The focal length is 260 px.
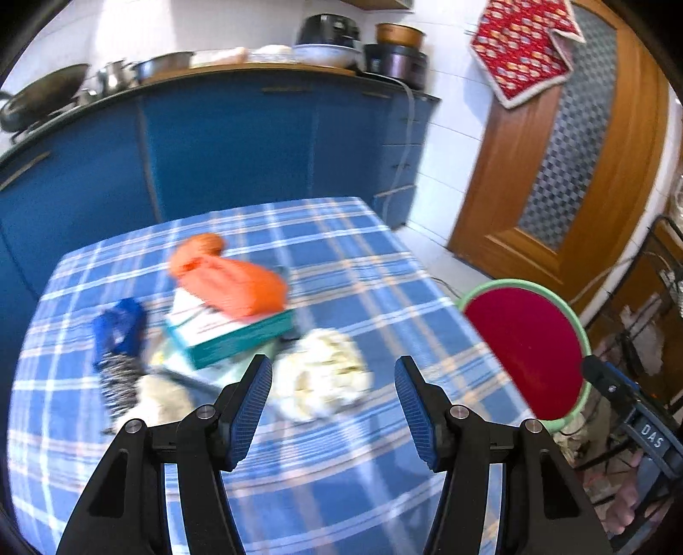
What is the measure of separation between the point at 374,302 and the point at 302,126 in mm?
618

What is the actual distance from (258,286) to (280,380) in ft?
0.210

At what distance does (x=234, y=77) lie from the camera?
41.0 centimetres

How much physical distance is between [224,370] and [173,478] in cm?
9.6

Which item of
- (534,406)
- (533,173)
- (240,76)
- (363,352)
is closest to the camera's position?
(363,352)

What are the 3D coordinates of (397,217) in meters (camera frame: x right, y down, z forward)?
(0.338, -0.405, 1.372)

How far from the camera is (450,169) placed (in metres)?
1.156

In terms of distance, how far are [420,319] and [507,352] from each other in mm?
312

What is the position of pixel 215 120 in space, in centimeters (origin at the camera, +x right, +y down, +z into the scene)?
(-26.8, -38.4, 45.3)

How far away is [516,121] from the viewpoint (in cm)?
74.2

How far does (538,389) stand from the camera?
1.132 feet

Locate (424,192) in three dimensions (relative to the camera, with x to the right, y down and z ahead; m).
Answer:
(0.492, -0.548, 1.323)

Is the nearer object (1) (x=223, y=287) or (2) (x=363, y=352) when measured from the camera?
(1) (x=223, y=287)

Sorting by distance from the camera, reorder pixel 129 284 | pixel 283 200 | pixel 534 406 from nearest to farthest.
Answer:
pixel 129 284
pixel 534 406
pixel 283 200

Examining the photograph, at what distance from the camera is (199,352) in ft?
0.469

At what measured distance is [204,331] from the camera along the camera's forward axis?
0.152 m

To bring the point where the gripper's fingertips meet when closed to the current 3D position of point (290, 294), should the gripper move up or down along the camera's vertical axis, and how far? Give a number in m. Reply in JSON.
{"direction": "up", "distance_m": 0.032}

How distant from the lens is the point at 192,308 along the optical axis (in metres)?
0.176

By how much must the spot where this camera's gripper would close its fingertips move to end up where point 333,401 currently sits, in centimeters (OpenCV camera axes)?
(-0.1, 3.6, 3.0)

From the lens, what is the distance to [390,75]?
817 mm

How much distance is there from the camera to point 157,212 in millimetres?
482

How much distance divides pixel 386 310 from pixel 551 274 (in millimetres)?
1235

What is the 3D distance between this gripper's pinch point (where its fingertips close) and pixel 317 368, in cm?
4.2

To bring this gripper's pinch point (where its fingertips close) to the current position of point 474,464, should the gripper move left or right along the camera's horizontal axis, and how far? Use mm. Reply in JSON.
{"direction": "right", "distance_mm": 37}

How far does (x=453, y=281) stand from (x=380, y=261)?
1.023 m

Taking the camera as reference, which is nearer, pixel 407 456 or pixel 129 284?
pixel 407 456

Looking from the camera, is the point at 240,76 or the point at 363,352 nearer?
the point at 363,352
